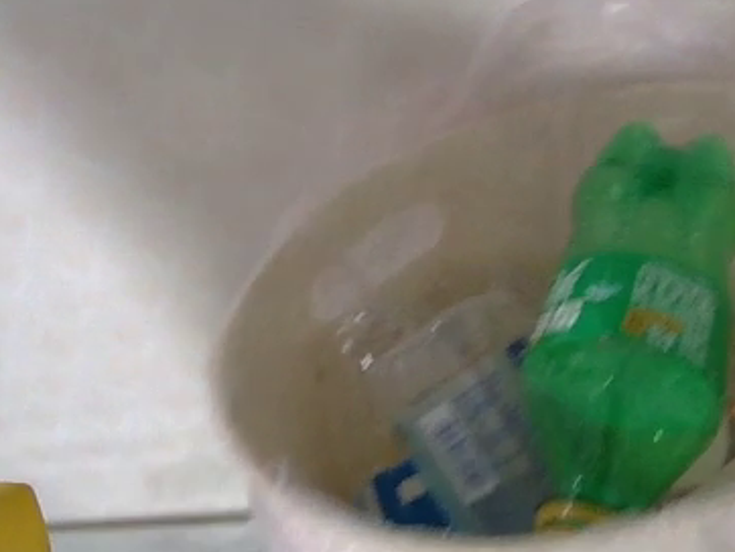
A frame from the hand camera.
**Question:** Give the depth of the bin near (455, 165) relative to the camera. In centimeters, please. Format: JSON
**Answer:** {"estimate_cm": 40.1}

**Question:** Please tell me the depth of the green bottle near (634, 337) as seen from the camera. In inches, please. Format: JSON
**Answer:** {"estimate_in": 9.4}

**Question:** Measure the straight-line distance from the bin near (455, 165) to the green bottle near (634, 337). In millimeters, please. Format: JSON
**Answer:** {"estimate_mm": 183}

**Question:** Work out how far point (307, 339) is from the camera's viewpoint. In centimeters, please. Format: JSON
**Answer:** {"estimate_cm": 36.3}

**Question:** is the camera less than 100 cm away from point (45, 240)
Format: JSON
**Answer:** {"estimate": true}

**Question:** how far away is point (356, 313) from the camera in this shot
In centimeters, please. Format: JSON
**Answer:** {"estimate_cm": 38.4}

